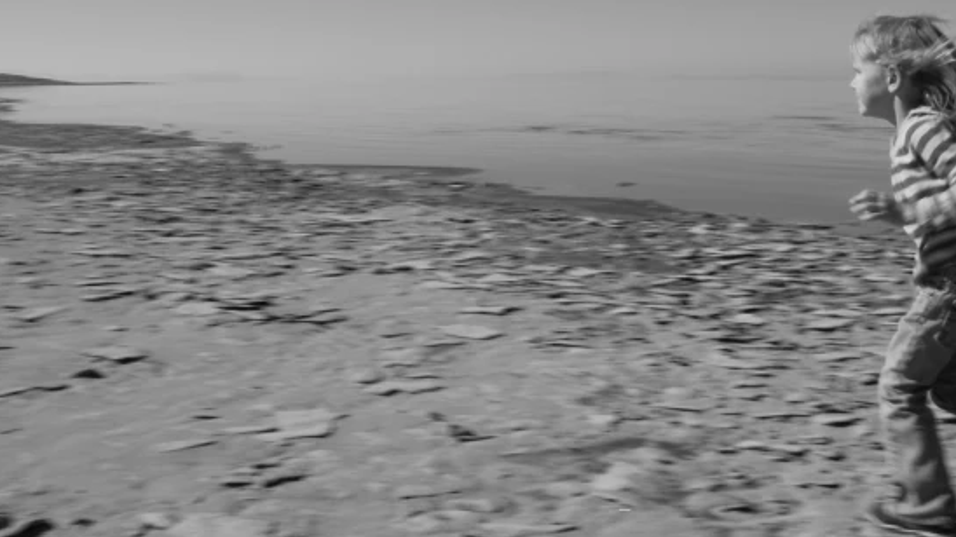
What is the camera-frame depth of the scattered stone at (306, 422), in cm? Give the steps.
Edges: (273, 423), (338, 418)
Real span across the line of sight ≈ 33.4 cm
Apparent span = √((338 - 273)² + (423 - 418)²) = 65 px
Focal length ≈ 970 px
Distance = focal length × real span / apparent span = 970 × 33.4 / 65 = 498.4 cm
